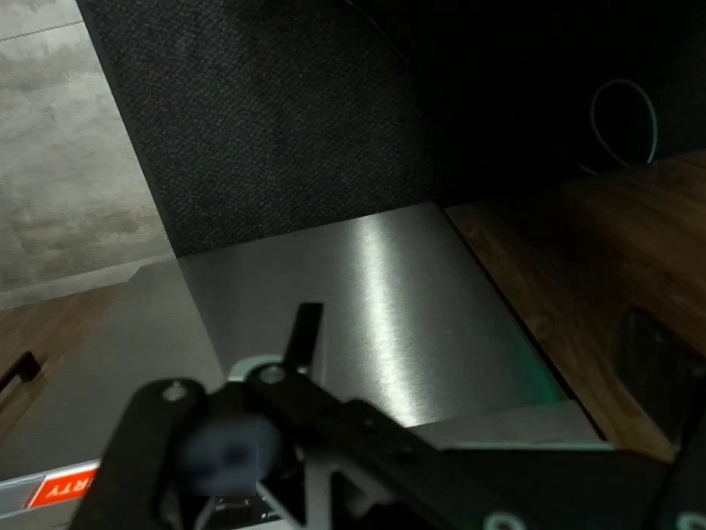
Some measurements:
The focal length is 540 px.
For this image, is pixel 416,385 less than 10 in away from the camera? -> nope
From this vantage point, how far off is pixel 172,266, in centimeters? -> 103.3 cm
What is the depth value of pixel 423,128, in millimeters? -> 1048 mm
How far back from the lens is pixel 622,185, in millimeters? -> 962 mm
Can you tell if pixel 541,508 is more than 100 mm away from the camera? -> nope
